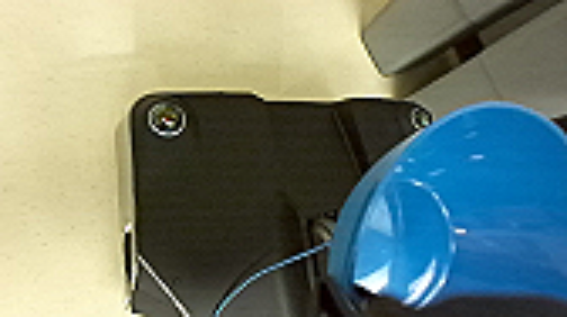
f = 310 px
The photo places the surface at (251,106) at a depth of 54.2 centimetres.
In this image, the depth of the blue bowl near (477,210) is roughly 18.9 centimetres.
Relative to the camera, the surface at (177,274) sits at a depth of 41.1 centimetres.
